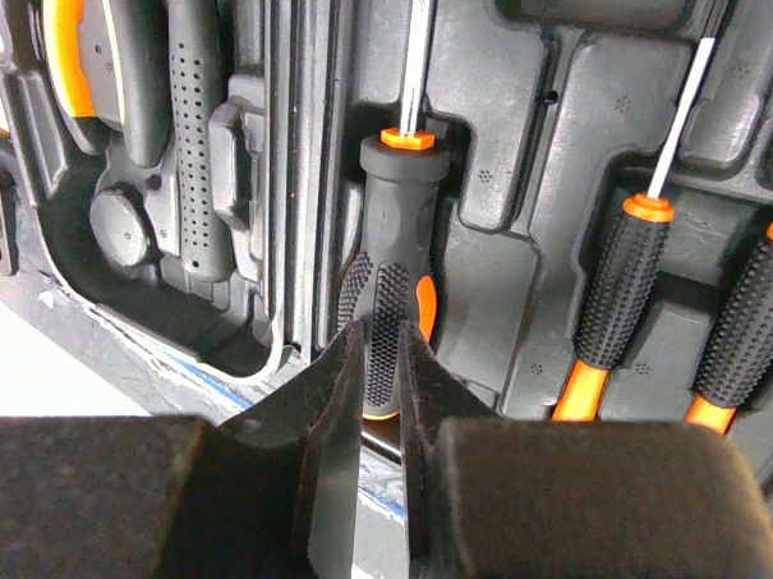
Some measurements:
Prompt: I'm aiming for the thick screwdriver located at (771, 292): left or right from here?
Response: Right for the thick screwdriver located at (771, 292).

